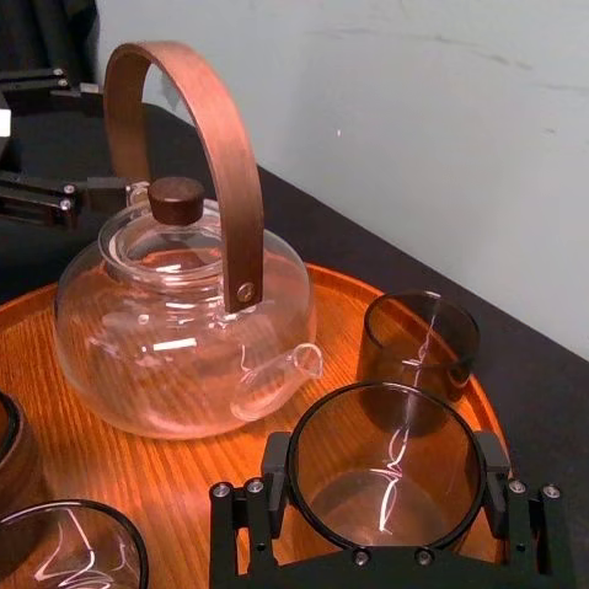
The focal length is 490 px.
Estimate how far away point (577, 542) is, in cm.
24.7
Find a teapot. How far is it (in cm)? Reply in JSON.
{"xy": [186, 314], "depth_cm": 22.9}
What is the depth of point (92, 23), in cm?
81.9
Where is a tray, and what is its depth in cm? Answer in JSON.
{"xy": [156, 480], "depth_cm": 24.4}
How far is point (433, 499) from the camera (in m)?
0.189
